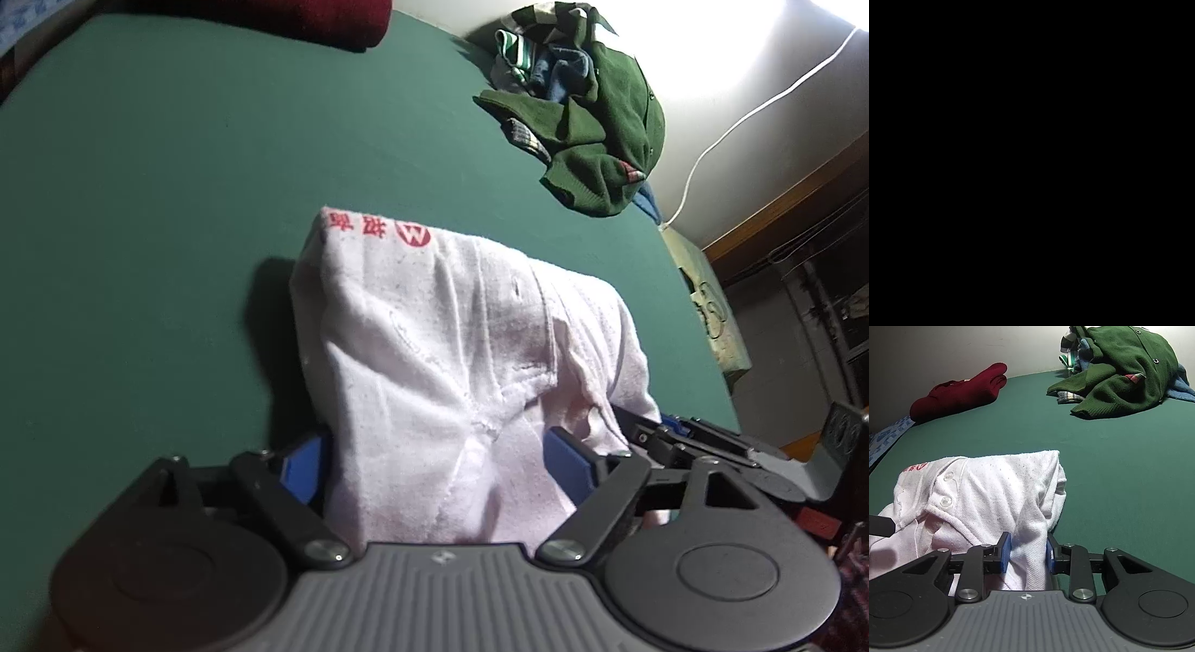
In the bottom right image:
Prompt: Of the two, the green cardigan at [1120, 375] and point [955, 459], which one is farther back? Format: JSON
Response: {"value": "green cardigan at [1120, 375]"}

Prompt: quick q: the folded maroon sweater at [960, 390] under 30 cm from the cam? Format: JSON
Response: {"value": false}

Prompt: is the table at [1134, 475] nearer to camera compared to the blue patterned sheet at [878, 444]
Format: JSON
Response: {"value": true}

Prompt: Estimate the camera's range to point [1052, 463]. Answer in cm. A rough figure will do. Format: JSON
Response: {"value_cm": 18}

Prompt: From this vantage point, how far off is point [1061, 569]? Answer in cm. A rough figure will do. Format: JSON
Response: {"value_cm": 9}

Prompt: Is point [952, 399] more in the foreground than point [1020, 576]? Format: JSON
Response: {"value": false}

Prompt: Need the farther of point [1063, 366] and point [1012, 534] from the camera. Format: JSON
Response: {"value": "point [1063, 366]"}

